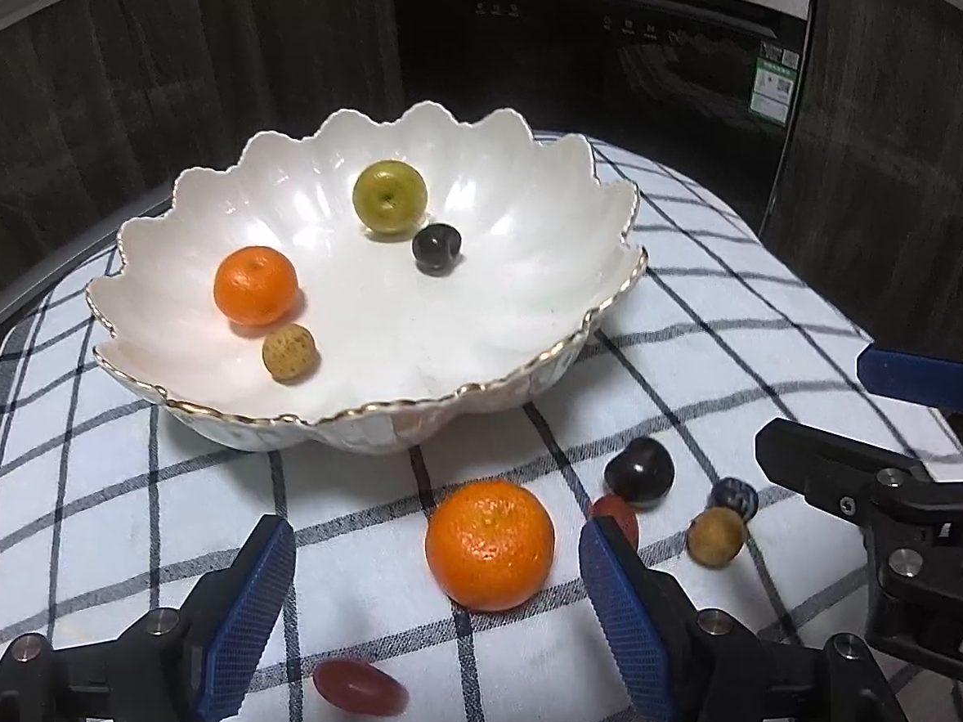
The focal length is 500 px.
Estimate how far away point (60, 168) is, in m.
0.44
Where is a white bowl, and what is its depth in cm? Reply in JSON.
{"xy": [417, 351], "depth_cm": 24.4}
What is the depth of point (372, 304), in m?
0.27
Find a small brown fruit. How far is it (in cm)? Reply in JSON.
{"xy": [289, 355], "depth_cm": 22.4}
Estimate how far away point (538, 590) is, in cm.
15.6
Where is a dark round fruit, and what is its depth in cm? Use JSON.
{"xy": [639, 477], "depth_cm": 17.7}
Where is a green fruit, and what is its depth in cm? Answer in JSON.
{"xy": [390, 196], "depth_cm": 28.7}
